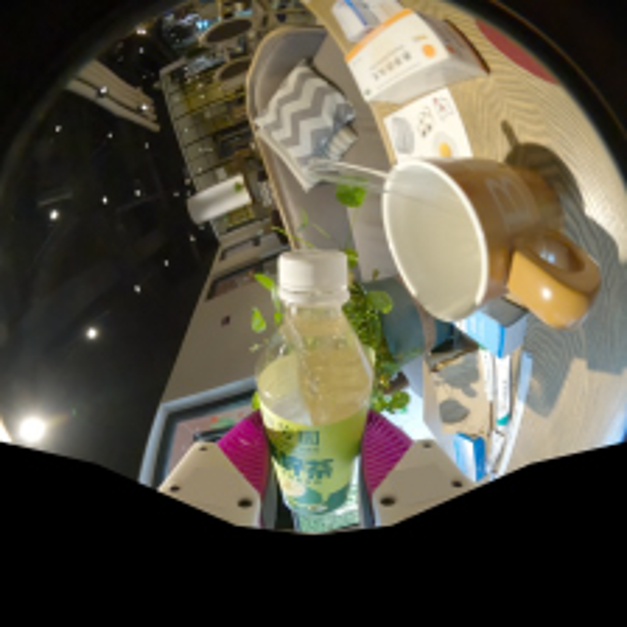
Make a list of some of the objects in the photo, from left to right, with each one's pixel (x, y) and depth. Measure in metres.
- gray chevron pillow: [306, 118], 0.734 m
- green potted plant: [365, 309], 0.287 m
- green potted plant: [407, 331], 0.286 m
- white printed card: [432, 124], 0.177 m
- blue box: [468, 452], 0.287 m
- blue box: [499, 326], 0.170 m

